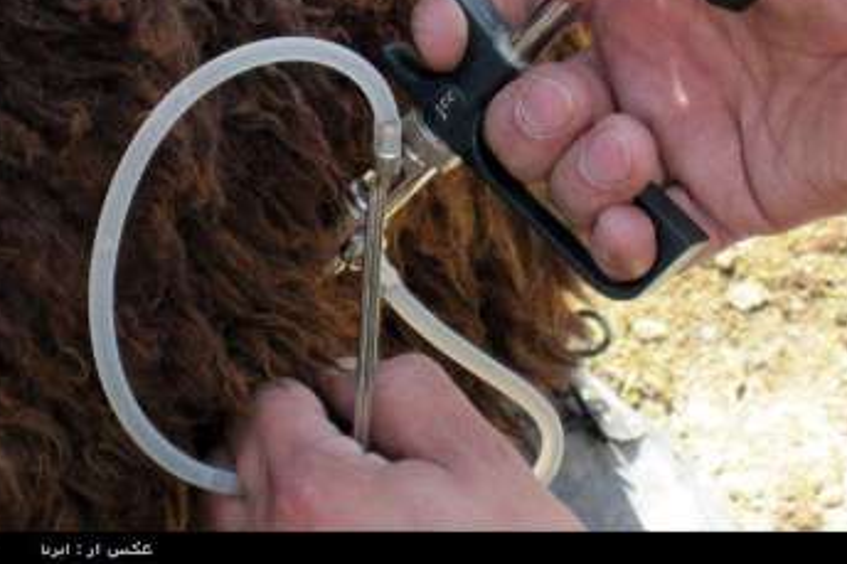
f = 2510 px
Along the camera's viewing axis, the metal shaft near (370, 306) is 68 centimeters out.
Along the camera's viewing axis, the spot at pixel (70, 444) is 71 centimeters out.
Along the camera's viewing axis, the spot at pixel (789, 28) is 71 centimeters out.
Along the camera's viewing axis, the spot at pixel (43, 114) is 68 centimeters out.
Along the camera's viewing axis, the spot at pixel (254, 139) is 72 centimeters out.
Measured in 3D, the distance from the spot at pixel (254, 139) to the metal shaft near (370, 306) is 7 centimeters.
